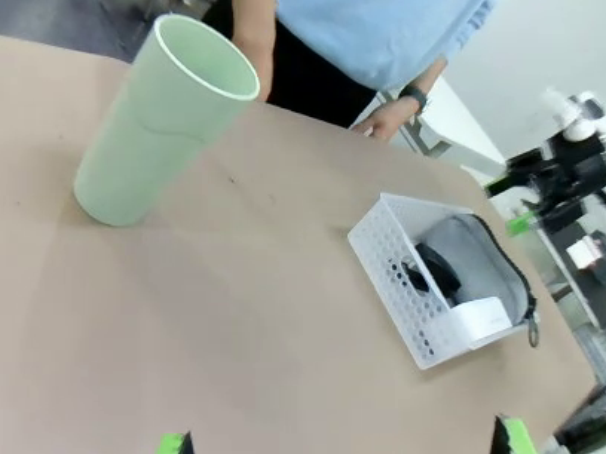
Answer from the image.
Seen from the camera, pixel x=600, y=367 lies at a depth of 176.2 centimeters.
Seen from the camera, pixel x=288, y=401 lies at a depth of 43.5 centimeters.
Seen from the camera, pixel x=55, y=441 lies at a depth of 28.6 centimeters.
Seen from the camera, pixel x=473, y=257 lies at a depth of 75.2 centimeters.
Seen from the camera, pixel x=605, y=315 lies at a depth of 196.9 centimeters.
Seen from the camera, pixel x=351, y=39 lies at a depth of 81.9 centimeters.
